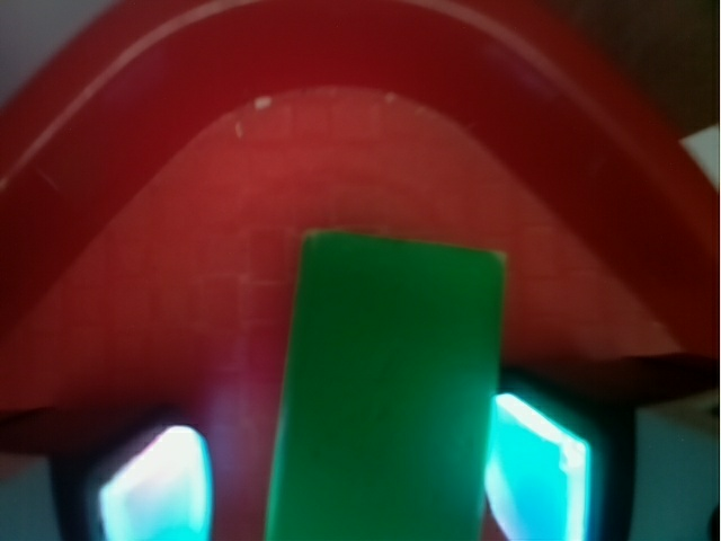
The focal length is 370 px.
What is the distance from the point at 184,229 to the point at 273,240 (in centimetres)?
1.6

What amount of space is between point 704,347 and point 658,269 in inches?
0.77

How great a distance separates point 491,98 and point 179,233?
0.193 feet

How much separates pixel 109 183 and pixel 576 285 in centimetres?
8.5

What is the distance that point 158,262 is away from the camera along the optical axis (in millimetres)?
65

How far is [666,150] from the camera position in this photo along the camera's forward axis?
53mm

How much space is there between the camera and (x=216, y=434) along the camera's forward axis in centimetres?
6.4

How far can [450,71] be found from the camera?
61mm

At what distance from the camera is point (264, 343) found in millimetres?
65

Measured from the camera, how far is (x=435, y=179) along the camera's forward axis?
6.8cm

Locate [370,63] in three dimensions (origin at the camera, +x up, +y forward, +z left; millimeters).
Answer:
(37, 64, -5)

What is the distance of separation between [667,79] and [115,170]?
0.089 metres

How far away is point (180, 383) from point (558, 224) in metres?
0.074

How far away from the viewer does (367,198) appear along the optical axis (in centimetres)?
6.8

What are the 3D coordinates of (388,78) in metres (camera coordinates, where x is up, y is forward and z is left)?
(0.036, 0.066, -0.008)

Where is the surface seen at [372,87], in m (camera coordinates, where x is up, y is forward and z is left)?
(0.035, 0.068, -0.006)

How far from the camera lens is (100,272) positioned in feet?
0.212

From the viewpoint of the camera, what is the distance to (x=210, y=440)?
6.4 cm
